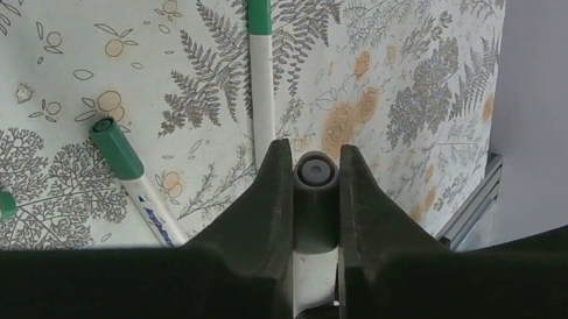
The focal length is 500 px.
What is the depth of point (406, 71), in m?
0.458
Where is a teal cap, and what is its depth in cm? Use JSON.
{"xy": [5, 199], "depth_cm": 18.9}
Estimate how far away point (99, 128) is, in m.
0.218
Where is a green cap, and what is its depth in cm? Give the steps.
Pixel: (109, 137)
Edge pixels: (98, 121), (133, 178)
Apparent size = √((133 − 98)² + (178 − 121)²) = 67 px
Real size ≈ 3.2 cm
Distance = focal length × real size ÷ apparent size = 500 × 3.2 ÷ 67 = 23.9 cm
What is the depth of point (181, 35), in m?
0.248
